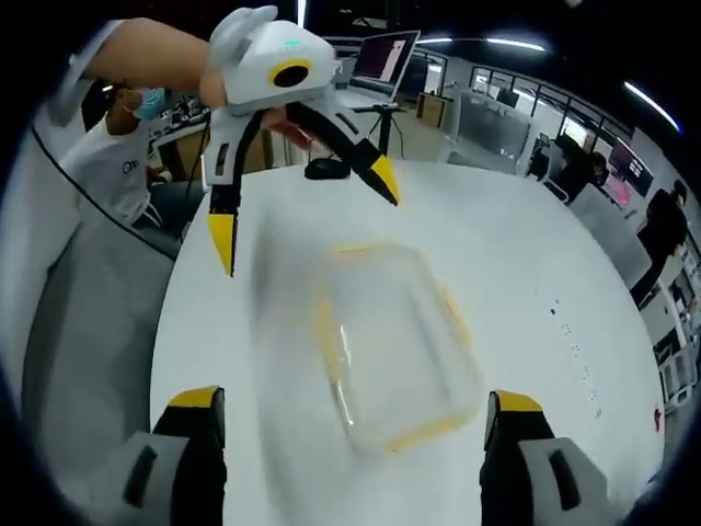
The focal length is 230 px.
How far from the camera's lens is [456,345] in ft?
0.778

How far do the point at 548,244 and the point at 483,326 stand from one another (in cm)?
33.5

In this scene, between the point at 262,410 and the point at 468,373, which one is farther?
the point at 468,373

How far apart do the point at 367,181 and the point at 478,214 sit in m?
0.326

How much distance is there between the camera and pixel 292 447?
16.6 cm

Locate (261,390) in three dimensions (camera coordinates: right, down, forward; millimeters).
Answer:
(-91, 111, 199)

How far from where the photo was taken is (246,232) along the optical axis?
1.124 ft

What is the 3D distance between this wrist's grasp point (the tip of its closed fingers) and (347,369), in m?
0.099

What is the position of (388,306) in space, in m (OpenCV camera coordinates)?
(0.043, 0.032, 0.268)

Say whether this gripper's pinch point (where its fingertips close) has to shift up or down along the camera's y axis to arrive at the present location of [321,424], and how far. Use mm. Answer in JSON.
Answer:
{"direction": "down", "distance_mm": 80}

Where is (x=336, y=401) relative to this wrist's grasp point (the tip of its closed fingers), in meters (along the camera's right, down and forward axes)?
(-0.026, 0.061, 0.071)

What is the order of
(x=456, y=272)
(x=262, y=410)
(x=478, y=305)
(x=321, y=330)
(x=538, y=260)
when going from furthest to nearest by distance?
(x=538, y=260) → (x=456, y=272) → (x=478, y=305) → (x=321, y=330) → (x=262, y=410)

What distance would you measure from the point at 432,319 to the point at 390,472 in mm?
177

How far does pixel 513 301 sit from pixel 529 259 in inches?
5.41

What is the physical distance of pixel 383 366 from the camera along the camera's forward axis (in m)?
0.222

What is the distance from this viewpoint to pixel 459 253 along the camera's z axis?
33.3 centimetres

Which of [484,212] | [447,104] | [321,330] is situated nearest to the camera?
[321,330]

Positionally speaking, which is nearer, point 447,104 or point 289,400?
point 289,400

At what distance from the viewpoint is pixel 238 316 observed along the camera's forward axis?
250 millimetres

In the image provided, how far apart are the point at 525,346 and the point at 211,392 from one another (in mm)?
333

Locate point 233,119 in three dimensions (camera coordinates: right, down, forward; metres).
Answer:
(-0.091, -0.122, 0.128)

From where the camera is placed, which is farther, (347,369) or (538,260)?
(538,260)

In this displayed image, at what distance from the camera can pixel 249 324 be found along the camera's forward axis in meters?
0.244

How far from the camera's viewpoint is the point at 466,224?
0.385 m

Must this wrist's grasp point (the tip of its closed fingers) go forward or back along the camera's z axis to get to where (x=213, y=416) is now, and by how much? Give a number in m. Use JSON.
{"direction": "back", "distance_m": 0.058}

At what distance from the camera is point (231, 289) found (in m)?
0.273

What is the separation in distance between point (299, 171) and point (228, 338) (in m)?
0.408
